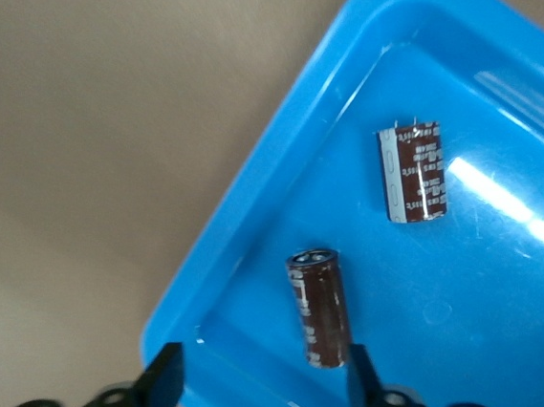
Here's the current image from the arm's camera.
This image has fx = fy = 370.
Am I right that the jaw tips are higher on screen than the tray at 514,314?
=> no
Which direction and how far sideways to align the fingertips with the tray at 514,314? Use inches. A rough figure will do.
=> 6 inches right
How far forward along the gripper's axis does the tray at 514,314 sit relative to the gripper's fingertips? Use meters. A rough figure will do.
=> 0.05 meters
